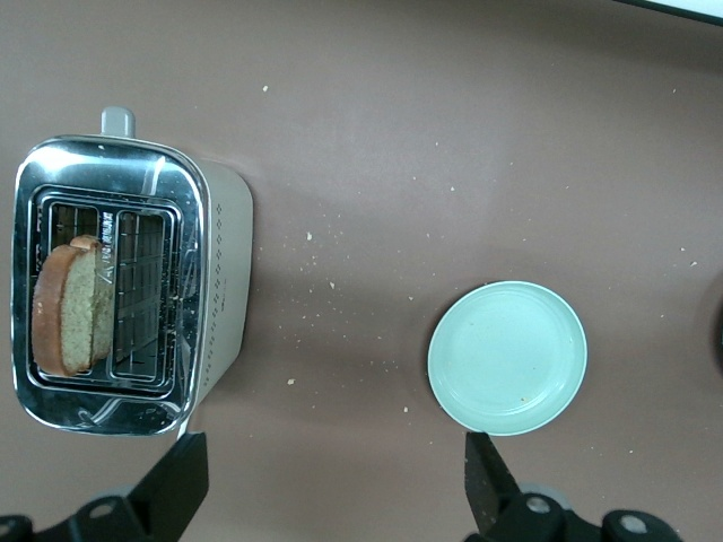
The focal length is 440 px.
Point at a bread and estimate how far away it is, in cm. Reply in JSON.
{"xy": [71, 326], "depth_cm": 31.8}
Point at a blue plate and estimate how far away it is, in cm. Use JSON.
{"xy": [508, 347], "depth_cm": 55.1}
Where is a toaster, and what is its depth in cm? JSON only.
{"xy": [170, 215], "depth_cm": 34.3}
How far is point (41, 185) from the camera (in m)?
0.335
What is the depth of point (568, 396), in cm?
55.4
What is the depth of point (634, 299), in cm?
55.4
